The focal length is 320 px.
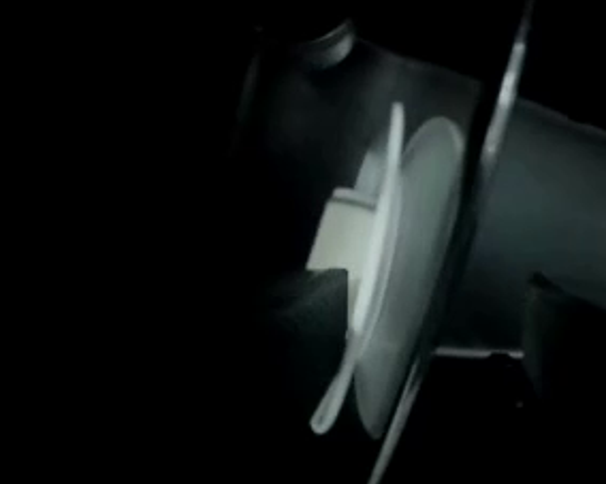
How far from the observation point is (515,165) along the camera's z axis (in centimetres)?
24.9

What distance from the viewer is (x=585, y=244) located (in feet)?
0.858

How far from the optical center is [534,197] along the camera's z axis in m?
0.256

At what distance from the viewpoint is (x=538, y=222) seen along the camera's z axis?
26.3 cm

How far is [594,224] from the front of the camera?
25.3cm

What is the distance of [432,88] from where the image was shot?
0.254 meters

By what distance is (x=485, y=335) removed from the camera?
1.031 feet

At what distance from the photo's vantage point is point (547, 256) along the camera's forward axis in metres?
0.273
